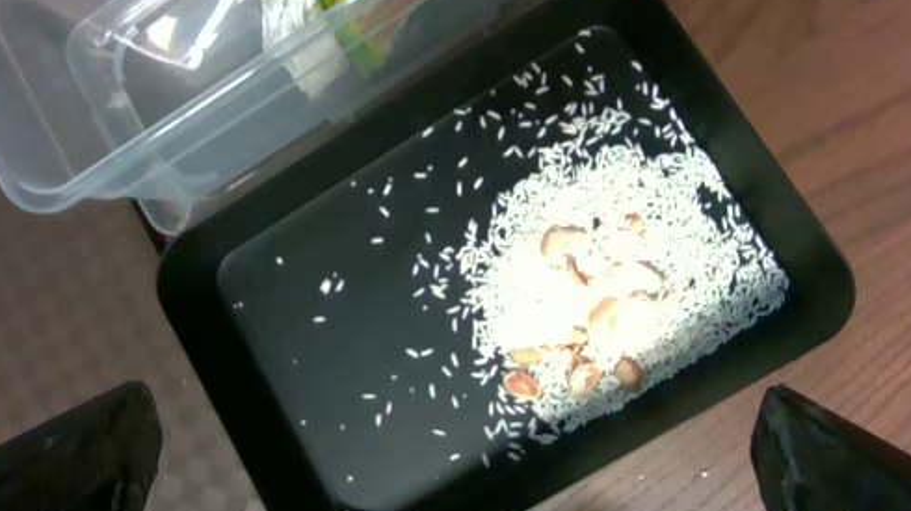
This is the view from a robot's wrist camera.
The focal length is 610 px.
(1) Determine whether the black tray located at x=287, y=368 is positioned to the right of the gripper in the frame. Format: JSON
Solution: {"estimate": false}
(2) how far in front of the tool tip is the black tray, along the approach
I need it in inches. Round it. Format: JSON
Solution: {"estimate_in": 7}
